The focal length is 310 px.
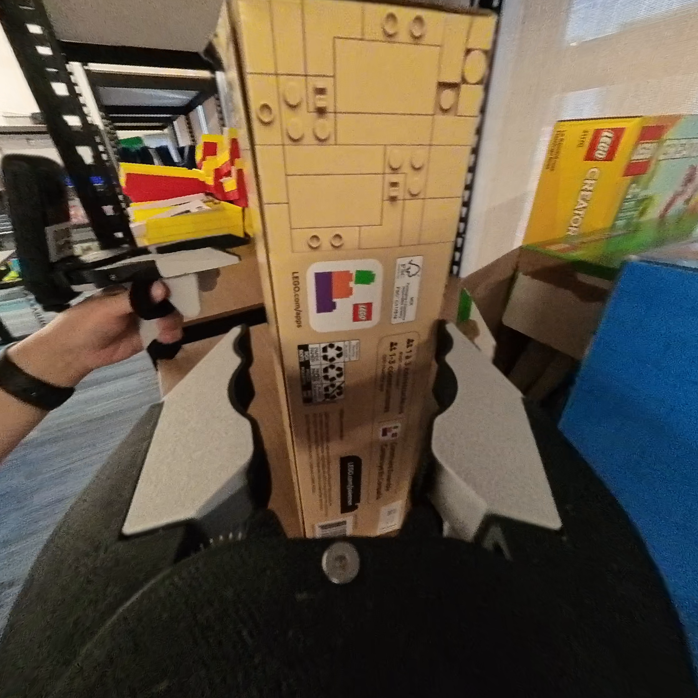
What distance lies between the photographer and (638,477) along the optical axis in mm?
106

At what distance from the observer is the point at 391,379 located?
0.463 feet

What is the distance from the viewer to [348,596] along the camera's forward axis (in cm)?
4.7

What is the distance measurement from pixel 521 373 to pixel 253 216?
238 millimetres

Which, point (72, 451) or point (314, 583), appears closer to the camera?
point (314, 583)

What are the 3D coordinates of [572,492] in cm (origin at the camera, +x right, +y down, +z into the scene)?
(4.6, 3.0, 6.5)

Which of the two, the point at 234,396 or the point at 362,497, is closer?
the point at 234,396

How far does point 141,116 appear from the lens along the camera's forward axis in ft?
8.706

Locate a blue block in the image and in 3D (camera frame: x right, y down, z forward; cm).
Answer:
[648, 417], at (9.4, 2.1, 9.9)

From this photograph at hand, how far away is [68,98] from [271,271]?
1.287ft

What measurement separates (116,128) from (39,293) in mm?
4689

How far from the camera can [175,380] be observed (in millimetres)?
401

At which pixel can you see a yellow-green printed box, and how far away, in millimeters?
(616, 186), 227 millimeters

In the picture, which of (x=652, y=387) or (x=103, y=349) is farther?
(x=103, y=349)

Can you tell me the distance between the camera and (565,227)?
26.3cm

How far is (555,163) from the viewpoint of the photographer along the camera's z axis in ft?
0.838

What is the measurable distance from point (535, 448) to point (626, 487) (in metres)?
0.068

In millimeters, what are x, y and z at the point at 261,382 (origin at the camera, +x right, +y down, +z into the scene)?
(-113, 42, 396)

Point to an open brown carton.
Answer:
(544, 317)

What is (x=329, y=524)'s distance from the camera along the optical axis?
186 millimetres
